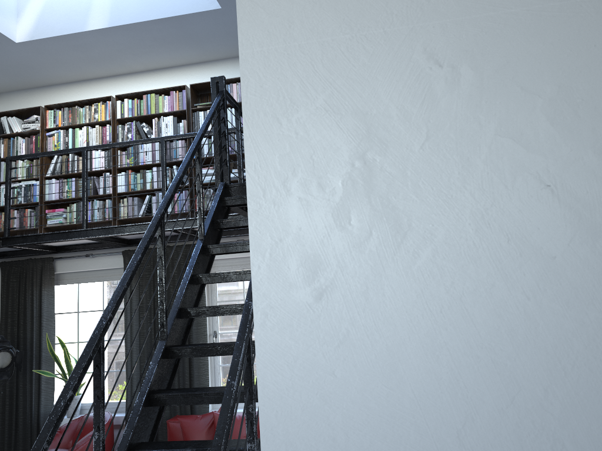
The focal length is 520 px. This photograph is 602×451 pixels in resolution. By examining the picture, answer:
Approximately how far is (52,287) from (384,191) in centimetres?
595

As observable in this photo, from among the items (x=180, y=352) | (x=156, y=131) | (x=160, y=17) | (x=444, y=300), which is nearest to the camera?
(x=444, y=300)

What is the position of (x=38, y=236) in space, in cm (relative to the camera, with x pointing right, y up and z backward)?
(-258, -32, -513)

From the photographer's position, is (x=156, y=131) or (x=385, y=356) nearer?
(x=385, y=356)

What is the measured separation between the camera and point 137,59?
234 inches

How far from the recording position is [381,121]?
91 centimetres

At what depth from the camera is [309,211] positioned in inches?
35.7

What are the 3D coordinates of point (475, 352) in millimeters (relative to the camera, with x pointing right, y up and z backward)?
(275, -234, -822)

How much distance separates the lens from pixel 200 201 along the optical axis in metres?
3.09

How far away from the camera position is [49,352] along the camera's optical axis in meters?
5.62

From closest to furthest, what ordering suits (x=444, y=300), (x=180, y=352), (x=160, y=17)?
(x=444, y=300) → (x=180, y=352) → (x=160, y=17)

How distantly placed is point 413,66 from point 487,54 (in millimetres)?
126

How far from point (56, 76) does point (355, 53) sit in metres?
6.22

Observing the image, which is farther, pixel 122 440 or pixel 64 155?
pixel 64 155

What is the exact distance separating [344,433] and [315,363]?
0.12 m

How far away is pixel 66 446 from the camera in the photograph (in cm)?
522

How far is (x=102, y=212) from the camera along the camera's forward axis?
5.76 m

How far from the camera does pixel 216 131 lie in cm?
373

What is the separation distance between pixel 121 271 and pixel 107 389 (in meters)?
1.33

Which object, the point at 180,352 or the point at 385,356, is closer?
the point at 385,356

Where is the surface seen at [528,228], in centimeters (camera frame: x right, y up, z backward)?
(37, -4, -84)

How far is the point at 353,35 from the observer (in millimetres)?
944

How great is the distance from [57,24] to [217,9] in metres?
1.72
